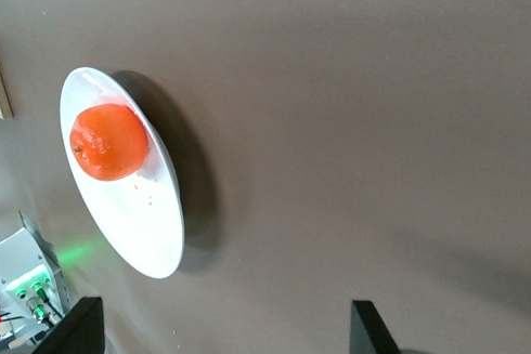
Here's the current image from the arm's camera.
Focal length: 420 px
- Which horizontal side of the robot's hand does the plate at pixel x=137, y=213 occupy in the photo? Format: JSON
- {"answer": "left"}
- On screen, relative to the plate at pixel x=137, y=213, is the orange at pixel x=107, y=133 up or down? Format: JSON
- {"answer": "up"}
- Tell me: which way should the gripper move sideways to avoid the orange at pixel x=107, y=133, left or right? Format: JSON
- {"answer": "right"}
